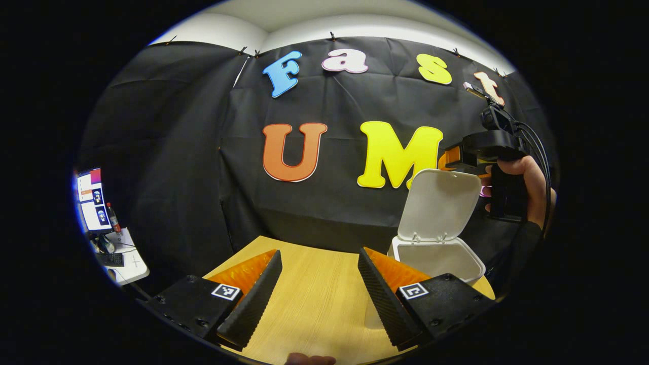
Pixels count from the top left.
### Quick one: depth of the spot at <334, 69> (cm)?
57.2 cm from the camera.

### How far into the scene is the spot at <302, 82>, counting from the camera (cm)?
Around 60.4 cm.

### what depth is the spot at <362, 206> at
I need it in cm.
It's roughly 59.3 cm from the lens.

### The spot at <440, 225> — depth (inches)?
Roughly 11.4 in.

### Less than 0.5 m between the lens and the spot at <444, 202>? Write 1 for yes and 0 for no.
1

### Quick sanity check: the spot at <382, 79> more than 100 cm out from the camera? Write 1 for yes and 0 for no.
0

